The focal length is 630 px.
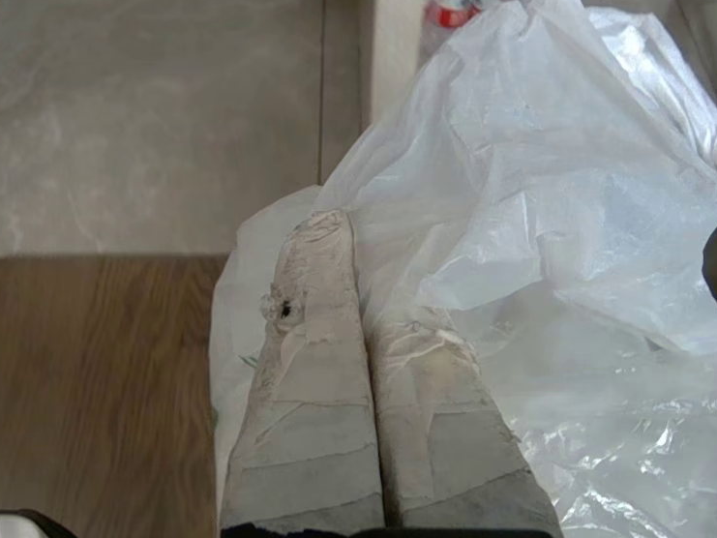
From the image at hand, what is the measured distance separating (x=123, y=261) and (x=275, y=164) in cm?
26.1

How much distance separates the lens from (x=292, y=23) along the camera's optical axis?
1084mm

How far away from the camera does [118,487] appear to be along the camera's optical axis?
26.88 inches

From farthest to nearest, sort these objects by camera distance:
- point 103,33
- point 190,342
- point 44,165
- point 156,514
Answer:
1. point 103,33
2. point 44,165
3. point 190,342
4. point 156,514

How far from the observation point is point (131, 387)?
742 millimetres

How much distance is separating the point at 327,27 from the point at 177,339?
616 mm

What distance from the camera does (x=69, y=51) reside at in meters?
1.034

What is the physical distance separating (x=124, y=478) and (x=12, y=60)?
76.0cm

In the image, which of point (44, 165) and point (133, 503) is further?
point (44, 165)

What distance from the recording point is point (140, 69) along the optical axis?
3.334ft

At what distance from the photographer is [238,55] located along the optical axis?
1038 mm

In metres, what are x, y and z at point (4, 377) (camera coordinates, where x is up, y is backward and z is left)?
(-0.136, -0.738, 0.443)

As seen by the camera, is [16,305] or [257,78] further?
[257,78]

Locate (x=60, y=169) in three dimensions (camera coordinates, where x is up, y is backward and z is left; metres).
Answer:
(0.150, -0.903, 0.451)

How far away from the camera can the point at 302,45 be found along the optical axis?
3.463ft

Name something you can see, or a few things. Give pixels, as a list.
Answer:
- trash bag (577, 210)

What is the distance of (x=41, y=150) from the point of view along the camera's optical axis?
0.922 meters

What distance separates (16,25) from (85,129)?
0.309 meters
